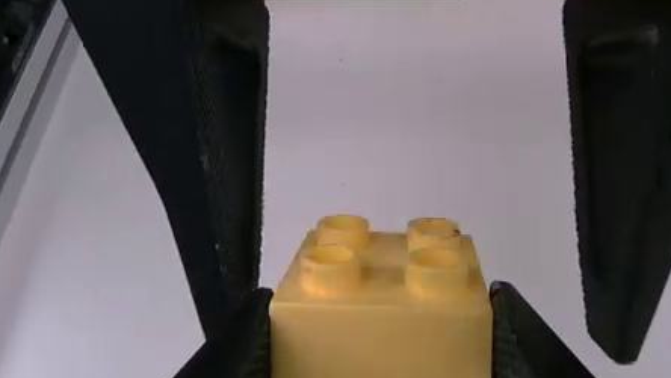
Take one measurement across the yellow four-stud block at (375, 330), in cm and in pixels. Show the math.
Actual size: about 3.1 cm
Edge pixels: (270, 327), (492, 334)
Size in the image = sqrt((492 - 270)^2 + (334 - 327)^2) = 222 px
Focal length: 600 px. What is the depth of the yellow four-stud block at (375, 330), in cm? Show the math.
Depth = focal length * actual size / size in the image = 600 * 3.1 / 222 = 8.4 cm
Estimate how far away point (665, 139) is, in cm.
9.1
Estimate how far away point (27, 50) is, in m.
0.433
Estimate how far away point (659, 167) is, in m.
0.092
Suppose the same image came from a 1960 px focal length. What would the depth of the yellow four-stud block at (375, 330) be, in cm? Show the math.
Depth = focal length * actual size / size in the image = 1960 * 3.1 / 222 = 27.4 cm
